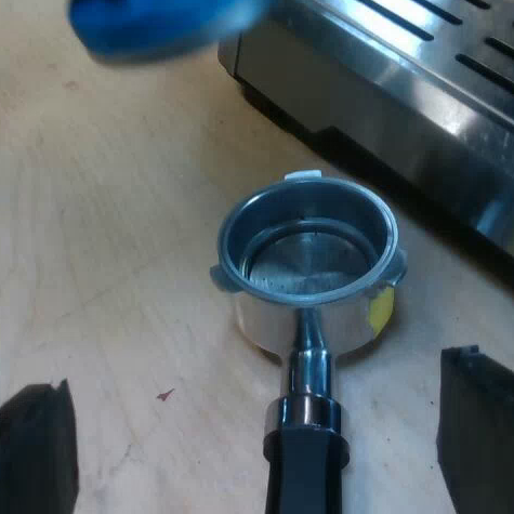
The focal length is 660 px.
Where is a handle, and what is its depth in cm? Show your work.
Pixel: (307, 457)
Edges: (269, 470), (341, 470)
Size in pixels = 341 − 269 = 72 px
Real size ≈ 2.0 cm
Depth = focal length × real size ÷ size in pixels = 660 × 2.0 ÷ 72 = 18.3 cm
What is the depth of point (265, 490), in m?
0.21
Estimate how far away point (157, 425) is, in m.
0.22
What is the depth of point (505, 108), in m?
0.22
